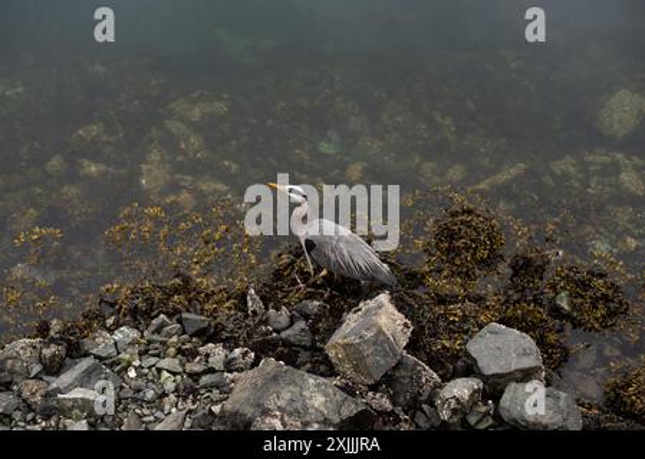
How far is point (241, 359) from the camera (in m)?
5.824
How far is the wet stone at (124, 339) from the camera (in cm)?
602.0
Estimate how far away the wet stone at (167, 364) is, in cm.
568.0
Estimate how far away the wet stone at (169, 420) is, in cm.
511.3
